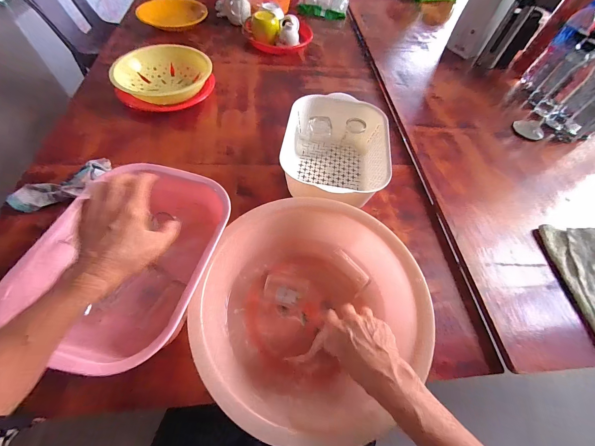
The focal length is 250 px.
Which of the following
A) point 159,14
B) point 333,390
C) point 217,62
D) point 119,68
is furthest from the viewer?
point 159,14

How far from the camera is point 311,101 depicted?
0.61 meters

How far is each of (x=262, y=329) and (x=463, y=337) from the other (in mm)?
345

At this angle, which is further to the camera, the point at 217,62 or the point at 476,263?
the point at 217,62

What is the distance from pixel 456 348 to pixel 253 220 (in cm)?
40.5

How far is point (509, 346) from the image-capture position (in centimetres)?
41.9

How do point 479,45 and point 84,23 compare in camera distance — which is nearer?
point 479,45

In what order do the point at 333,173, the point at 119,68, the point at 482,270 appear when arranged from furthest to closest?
the point at 119,68, the point at 333,173, the point at 482,270

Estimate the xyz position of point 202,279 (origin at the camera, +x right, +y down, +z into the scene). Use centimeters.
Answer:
(-13.2, 7.9, 35.5)

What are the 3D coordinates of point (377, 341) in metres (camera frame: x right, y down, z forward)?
(0.093, 0.138, 0.296)

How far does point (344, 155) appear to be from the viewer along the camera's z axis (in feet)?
2.16

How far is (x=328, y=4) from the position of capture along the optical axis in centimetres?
107.9

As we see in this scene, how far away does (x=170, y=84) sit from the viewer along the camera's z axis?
29.85 inches

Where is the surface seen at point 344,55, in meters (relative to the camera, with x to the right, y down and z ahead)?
(0.174, -0.630, 0.955)

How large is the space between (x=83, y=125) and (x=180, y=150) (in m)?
0.27

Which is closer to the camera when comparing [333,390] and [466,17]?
[333,390]

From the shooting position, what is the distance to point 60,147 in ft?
2.14

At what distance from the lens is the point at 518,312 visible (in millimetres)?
447

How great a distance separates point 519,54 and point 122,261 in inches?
54.47

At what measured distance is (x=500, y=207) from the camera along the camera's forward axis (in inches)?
22.80

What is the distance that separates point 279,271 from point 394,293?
0.20m

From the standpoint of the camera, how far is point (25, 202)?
0.52 m

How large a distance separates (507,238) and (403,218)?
0.21 metres
